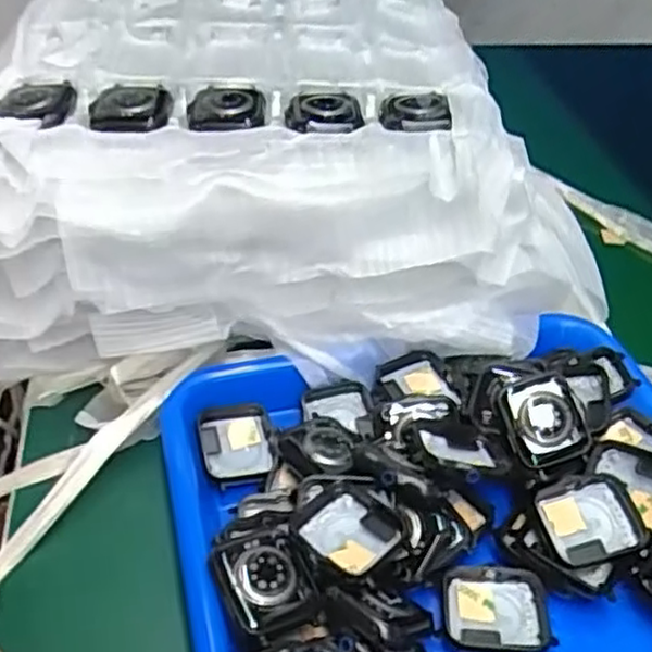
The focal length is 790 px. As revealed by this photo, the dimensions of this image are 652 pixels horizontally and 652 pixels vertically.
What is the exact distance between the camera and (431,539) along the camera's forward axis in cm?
34.3

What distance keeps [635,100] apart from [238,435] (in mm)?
707

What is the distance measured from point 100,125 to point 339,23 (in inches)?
6.50

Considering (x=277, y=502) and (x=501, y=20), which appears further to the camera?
(x=501, y=20)

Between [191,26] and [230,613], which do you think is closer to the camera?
[230,613]

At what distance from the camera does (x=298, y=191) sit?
380 millimetres

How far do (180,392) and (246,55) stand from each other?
19.2 cm

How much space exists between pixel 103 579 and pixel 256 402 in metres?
0.115

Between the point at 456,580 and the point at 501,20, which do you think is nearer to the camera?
the point at 456,580

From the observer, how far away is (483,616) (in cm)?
33.6

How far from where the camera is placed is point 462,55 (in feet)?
1.449

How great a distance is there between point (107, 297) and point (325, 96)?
0.153 m

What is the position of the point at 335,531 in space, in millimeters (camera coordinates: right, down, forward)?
(4, 88, 338)

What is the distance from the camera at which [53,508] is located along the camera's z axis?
363 mm

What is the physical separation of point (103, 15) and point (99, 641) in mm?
349

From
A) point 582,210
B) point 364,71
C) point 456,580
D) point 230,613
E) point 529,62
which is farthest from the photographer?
point 529,62

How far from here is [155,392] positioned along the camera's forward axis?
40.2cm

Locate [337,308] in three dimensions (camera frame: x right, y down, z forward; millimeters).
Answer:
(6, -9, 416)

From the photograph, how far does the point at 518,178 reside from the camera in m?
0.387

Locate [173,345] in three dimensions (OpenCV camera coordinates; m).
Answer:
(-0.080, 0.010, 0.416)

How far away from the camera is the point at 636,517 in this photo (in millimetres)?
350

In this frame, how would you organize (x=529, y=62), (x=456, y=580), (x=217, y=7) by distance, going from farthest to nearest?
(x=529, y=62) > (x=217, y=7) > (x=456, y=580)

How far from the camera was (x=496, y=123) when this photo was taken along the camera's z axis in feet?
1.300
